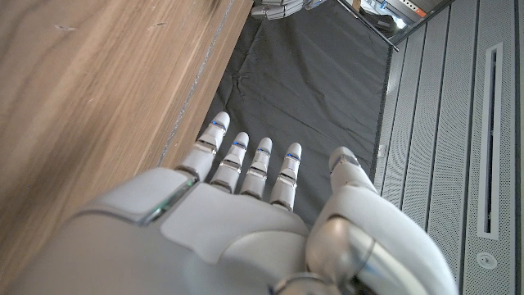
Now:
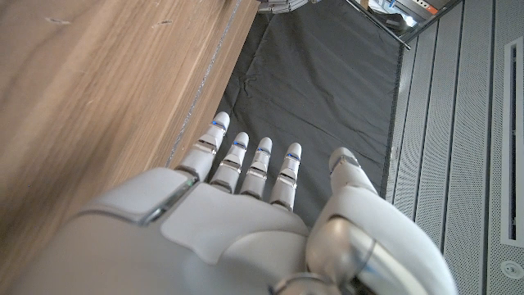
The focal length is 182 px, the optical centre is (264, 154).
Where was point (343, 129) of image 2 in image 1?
[333, 128]
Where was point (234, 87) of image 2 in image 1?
[227, 84]
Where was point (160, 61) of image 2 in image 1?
[155, 61]
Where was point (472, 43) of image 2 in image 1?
[456, 46]
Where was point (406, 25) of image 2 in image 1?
[396, 27]
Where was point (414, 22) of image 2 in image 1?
[404, 24]
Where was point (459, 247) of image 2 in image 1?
[440, 240]
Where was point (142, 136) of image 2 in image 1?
[137, 132]
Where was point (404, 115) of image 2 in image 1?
[392, 114]
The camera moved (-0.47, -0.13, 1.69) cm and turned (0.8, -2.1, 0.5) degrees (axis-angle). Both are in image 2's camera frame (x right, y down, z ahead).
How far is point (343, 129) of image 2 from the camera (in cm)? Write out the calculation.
Same point in image 1: (333, 128)
Lens distortion: small
With the camera's turn undone = (333, 128) rotated by (-0.8, 2.1, -0.5) degrees = (340, 130)
Disparity in x = 340 - 343 = -3 px, too small to triangulate
Estimated depth ≈ 82.1 cm
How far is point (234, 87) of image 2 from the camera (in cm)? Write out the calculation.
Same point in image 1: (227, 84)
Lens distortion: small, but non-square pixels can throw off triangulation
Estimated depth ≈ 69.9 cm
